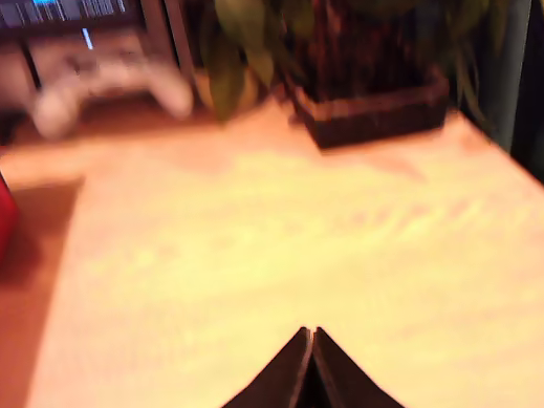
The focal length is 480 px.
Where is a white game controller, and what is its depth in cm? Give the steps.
Location: (105, 76)
Edges: (34, 104), (184, 80)
Size in the image = √((184 − 34)² + (104 − 80)²) = 152 px
True size ≈ 14.7 cm
Distance = focal length × true size ÷ size in the image = 480 × 14.7 ÷ 152 = 46.4 cm
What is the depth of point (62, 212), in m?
0.376
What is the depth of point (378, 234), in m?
0.320
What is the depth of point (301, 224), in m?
0.336
